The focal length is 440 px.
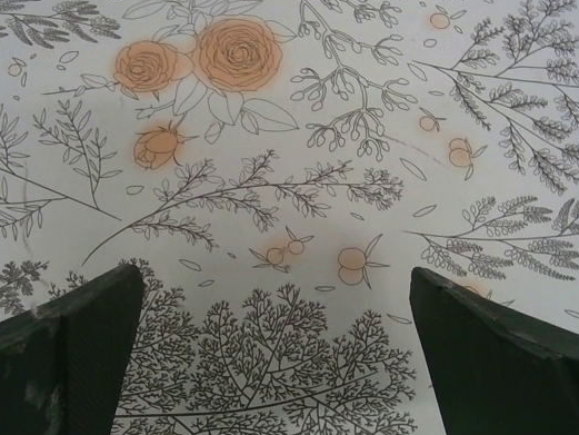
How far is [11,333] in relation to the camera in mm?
87

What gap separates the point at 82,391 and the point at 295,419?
8.1 centimetres

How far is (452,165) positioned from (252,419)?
0.430ft

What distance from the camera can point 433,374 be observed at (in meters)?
0.125

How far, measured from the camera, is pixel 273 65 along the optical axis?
196 millimetres

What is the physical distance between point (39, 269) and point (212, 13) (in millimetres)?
135

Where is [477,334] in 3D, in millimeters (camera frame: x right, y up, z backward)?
(41, -26, -97)

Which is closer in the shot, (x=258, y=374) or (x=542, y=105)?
(x=258, y=374)

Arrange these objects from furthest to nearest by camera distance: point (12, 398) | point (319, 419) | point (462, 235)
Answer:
point (462, 235), point (319, 419), point (12, 398)

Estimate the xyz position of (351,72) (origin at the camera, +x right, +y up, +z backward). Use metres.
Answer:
(0.028, 0.065, -0.198)

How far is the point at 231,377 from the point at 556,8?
0.227m

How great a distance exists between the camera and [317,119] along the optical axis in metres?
0.190

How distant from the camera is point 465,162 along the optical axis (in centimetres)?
19.0

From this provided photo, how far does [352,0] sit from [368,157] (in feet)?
0.264

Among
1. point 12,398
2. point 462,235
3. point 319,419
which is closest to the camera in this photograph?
point 12,398

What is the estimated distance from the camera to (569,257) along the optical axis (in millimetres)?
182

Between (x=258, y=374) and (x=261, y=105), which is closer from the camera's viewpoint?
(x=258, y=374)

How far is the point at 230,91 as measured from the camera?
0.190 meters

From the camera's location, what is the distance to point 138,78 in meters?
0.189

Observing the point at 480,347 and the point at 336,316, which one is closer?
the point at 480,347

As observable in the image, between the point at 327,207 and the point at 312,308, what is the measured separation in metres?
0.041

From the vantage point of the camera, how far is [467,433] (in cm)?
10.3

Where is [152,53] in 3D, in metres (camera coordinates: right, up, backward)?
(-0.061, 0.073, -0.193)
